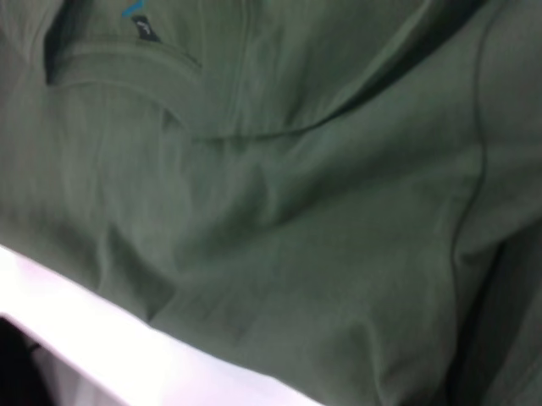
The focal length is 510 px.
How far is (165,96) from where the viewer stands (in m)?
0.29

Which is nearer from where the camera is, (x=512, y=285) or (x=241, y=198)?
(x=512, y=285)

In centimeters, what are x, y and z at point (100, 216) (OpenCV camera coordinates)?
(-11.4, 0.8, 33.6)

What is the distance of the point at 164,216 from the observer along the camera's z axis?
0.951 feet

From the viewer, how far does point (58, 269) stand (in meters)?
0.37

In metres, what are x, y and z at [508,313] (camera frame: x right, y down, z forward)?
(0.085, 0.040, 0.189)

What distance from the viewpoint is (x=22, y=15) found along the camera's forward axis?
1.244 feet

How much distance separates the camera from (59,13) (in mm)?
352

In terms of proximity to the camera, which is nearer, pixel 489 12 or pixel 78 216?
pixel 489 12

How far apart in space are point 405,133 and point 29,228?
0.30 m

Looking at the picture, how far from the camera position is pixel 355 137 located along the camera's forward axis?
21.1 centimetres

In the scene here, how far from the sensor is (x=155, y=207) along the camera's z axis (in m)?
0.30

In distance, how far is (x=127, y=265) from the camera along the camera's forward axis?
12.34 inches

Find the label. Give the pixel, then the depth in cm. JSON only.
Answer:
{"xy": [140, 21], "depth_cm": 30.4}

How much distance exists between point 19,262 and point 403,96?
33.6 centimetres

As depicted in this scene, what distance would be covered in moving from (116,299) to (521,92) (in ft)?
0.81

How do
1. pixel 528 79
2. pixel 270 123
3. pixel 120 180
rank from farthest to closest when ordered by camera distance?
pixel 120 180 > pixel 270 123 > pixel 528 79

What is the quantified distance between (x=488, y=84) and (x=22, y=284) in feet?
1.21
